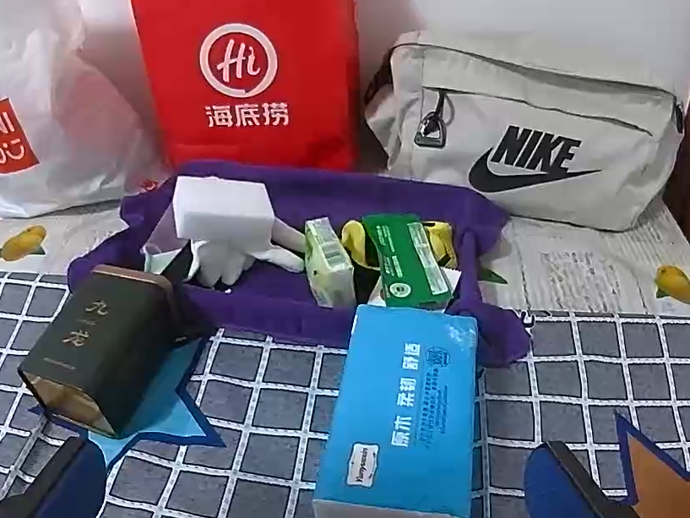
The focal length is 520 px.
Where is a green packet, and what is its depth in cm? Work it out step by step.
Position in the image: (410, 276)
Endpoints: (380, 269), (433, 253)
Apparent size = √((433 − 380)² + (269 − 253)²) = 55 px
Real size ≈ 5.0 cm
Distance from the camera = focal length × real size ÷ apparent size = 520 × 5.0 ÷ 55 = 47.3 cm
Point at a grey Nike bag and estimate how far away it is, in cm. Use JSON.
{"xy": [565, 135], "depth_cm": 47.5}
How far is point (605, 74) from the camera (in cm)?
45.9
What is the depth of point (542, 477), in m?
0.099
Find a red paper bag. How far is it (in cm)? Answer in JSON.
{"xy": [246, 32], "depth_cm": 48.1}
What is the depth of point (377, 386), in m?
0.319
